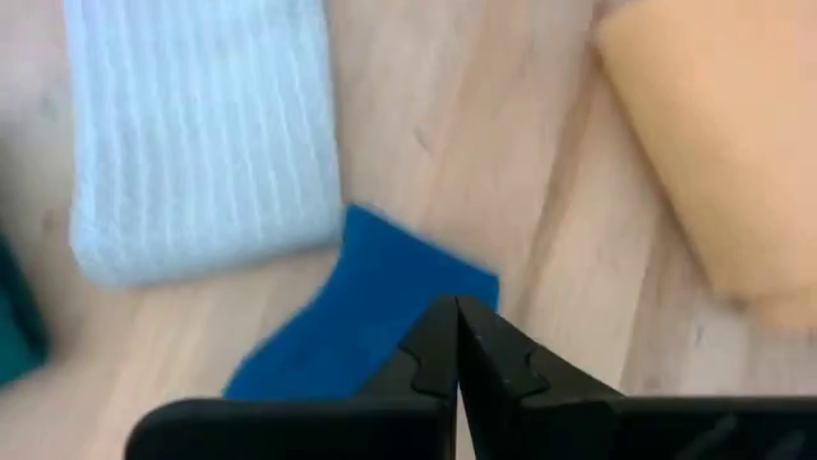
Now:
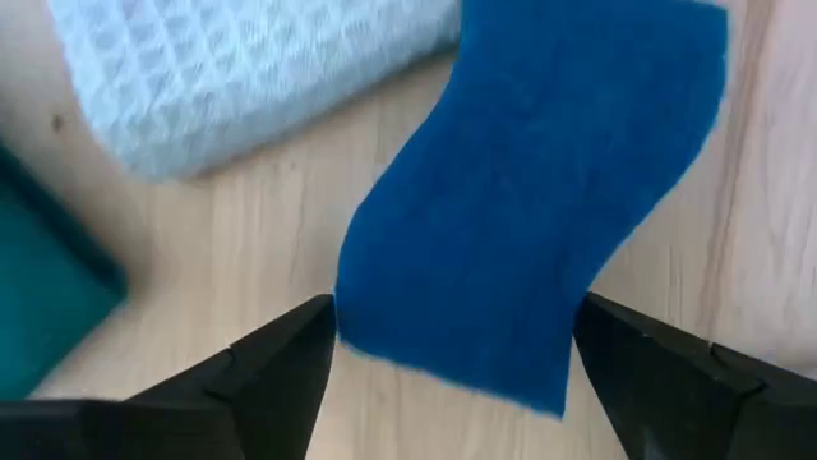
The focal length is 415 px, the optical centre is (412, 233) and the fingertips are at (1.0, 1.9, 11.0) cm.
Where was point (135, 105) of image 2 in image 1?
[107, 238]
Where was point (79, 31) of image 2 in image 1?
[88, 185]
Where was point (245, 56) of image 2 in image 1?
[193, 226]
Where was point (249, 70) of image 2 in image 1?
[193, 234]
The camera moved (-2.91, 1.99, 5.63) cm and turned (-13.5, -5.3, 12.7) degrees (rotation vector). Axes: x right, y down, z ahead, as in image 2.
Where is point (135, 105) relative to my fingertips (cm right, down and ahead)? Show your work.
In image 1: (107, 238)
Lens distortion: small
Without the rotation = (107, 238) rotated by (13.5, 5.3, -12.7) degrees = (158, 202)
Parallax in y = 202 - 105 = 97 px
Pixels from centre = 202 - 233 = -31 px
Depth = (focal length * move down - pixels from centre * move ahead) / parallax = (415 * 1.99 - (-31) * 5.63) / 97 = (825.85 - (-174.53)) / 97 = 1000.38 / 97 = 10.3 cm
Right of the camera = (x - centre x) * depth / focal length = (135 - 412) * 10.3 / 415 = -6.9 cm
Down from the camera = (y - centre y) * depth / focal length = (105 - 233) * 10.3 / 415 = -3.2 cm
Offset = (right, down, depth) - fingertips = (-6.9, -3.2, 10.3) - (1.0, 1.9, 11.0) = (-7.9, -5.1, -0.7) cm
Would closing now pinch that exact spot? no
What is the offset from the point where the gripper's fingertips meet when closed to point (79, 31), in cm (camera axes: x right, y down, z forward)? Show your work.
In image 1: (88, 185)
Lens distortion: small
Without the rotation = (88, 185) rotated by (13.5, 5.3, -12.7) degrees = (123, 157)
Parallax in y = 157 - 31 = 126 px
Pixels from centre = 157 - 233 = -76 px
Depth = (focal length * move down - pixels from centre * move ahead) / parallax = (415 * 1.99 - (-76) * 5.63) / 126 = (825.85 - (-427.88)) / 126 = 1253.73 / 126 = 10.0 cm
Right of the camera ≈ -8.2 cm
Down from the camera ≈ -4.9 cm
Offset = (right, down, depth) - fingertips = (-8.2, -4.9, 10.0) - (1.0, 1.9, 11.0) = (-9.2, -6.8, -1.0) cm
Would closing now pinch that exact spot? no
